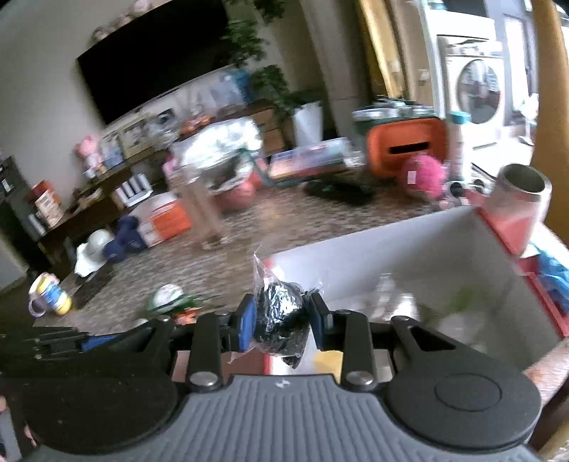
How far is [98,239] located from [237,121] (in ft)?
1.653

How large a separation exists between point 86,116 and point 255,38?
1.468m

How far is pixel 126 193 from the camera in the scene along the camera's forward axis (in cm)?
186.2

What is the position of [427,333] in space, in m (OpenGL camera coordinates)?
(0.047, -0.031, -0.073)

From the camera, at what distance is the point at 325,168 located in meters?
0.609

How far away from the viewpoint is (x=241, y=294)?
0.425 m

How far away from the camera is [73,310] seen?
0.530 metres

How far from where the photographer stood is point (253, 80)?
161.3cm

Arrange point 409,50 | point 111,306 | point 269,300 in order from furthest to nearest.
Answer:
1. point 409,50
2. point 111,306
3. point 269,300

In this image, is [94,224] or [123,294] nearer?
[123,294]

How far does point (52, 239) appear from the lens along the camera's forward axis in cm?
183.1

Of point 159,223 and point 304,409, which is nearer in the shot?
point 304,409

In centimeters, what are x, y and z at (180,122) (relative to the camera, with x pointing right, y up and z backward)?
(-69.7, 79.4, -163.2)

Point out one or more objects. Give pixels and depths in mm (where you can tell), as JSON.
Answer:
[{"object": "box", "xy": [373, 263], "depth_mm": 320}, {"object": "metal cup", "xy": [521, 194]}]

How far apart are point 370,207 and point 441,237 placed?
0.694 feet

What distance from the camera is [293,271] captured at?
323 mm

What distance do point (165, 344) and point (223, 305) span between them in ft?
1.185

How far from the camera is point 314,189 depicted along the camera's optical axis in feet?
1.895
